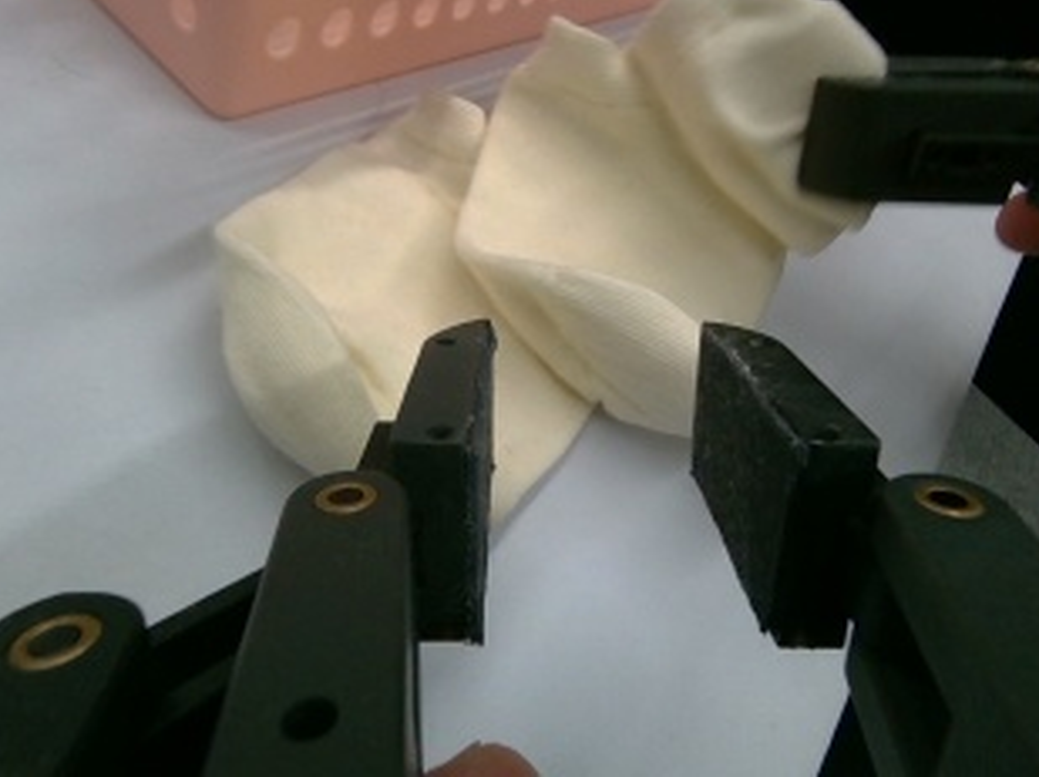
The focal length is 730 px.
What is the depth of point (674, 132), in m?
0.163
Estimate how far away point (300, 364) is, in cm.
11.0
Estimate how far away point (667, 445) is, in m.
0.169
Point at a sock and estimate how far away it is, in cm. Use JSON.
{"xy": [637, 213], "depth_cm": 16.5}
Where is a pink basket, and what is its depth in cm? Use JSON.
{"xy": [263, 38], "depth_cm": 15.3}
